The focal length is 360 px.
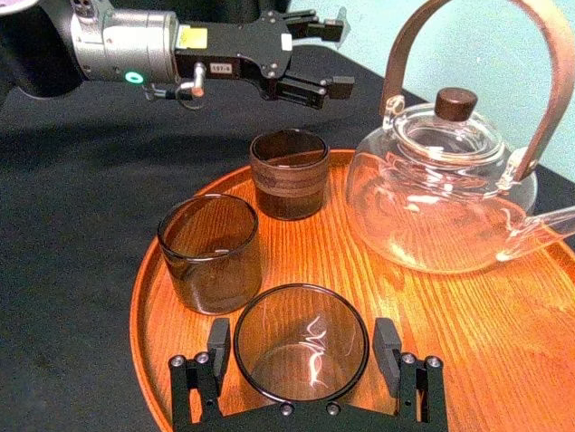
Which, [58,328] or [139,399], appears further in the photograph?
[58,328]

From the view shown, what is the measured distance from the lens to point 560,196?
362 millimetres

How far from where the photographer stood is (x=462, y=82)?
0.49m

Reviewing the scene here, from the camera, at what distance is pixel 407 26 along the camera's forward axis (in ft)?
0.82

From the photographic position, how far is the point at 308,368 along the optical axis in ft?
0.70

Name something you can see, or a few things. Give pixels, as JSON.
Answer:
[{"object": "glass", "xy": [301, 355]}]

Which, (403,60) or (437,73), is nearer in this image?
(403,60)

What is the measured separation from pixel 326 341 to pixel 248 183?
0.21m

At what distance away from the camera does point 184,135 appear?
0.47m

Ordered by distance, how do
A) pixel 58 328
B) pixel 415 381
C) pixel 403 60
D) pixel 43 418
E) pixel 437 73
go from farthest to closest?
pixel 437 73 > pixel 403 60 > pixel 58 328 > pixel 43 418 > pixel 415 381

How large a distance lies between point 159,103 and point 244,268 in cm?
41.2

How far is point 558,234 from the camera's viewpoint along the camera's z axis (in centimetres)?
22.4

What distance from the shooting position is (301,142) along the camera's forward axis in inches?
13.55

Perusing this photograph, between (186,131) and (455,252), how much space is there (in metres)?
0.37

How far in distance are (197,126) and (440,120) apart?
0.33 m

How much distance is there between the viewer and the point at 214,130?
479 millimetres

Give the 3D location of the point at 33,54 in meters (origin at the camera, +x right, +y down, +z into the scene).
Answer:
(-0.203, -0.129, 0.286)

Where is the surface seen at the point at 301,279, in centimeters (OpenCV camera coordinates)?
(1.1, 4.9, 27.6)
